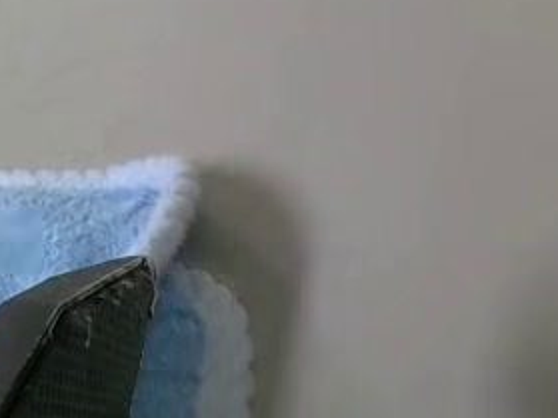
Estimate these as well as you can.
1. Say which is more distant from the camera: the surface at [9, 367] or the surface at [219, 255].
surface at [219, 255]
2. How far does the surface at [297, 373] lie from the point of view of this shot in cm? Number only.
13.3
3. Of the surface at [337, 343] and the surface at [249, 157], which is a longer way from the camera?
surface at [249, 157]
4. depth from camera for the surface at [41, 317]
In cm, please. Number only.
7.5
